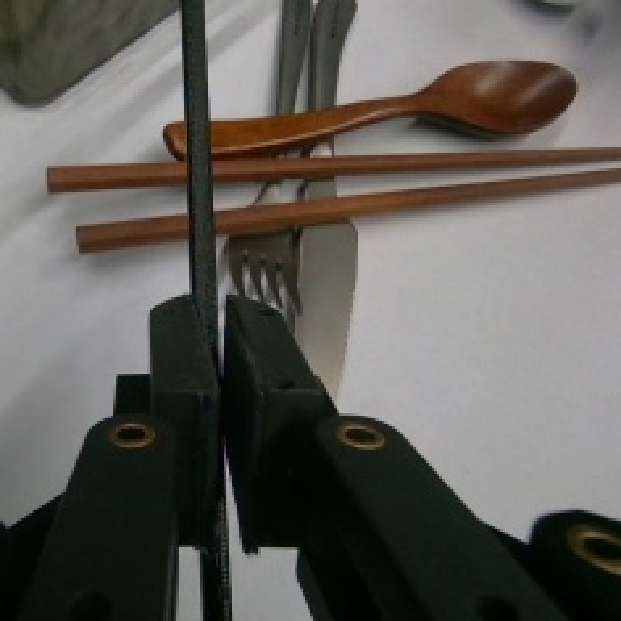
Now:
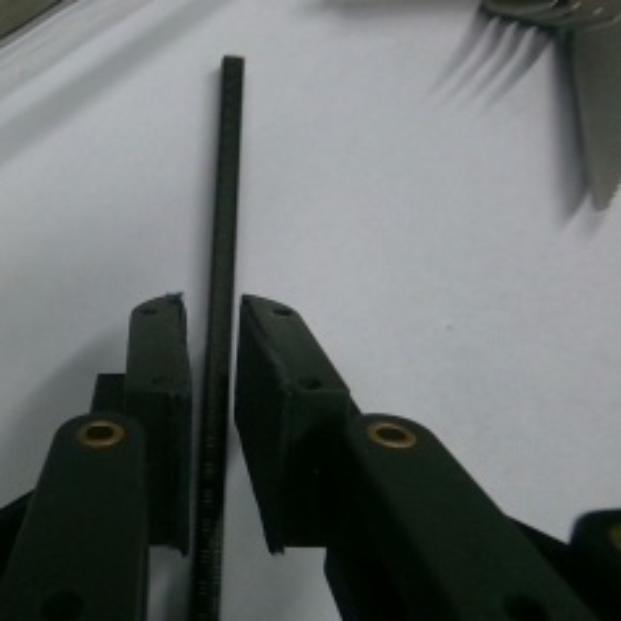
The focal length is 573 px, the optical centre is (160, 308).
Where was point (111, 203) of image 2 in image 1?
out of view
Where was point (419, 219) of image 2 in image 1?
hidden
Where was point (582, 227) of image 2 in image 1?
hidden
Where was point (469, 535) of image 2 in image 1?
on the gripper
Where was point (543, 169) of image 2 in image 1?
hidden
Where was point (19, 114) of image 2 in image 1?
out of view
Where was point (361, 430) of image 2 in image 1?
on the gripper
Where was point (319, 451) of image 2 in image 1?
on the gripper
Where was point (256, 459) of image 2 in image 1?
on the gripper
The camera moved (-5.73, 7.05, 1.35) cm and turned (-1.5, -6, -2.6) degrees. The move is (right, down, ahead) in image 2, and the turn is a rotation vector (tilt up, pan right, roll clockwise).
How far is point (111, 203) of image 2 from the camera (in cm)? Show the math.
In image 1: out of view, so can't triangulate
Depth ≈ 13.8 cm
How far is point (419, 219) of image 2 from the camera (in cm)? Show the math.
In image 1: hidden, so can't triangulate
Depth ≈ 14.2 cm
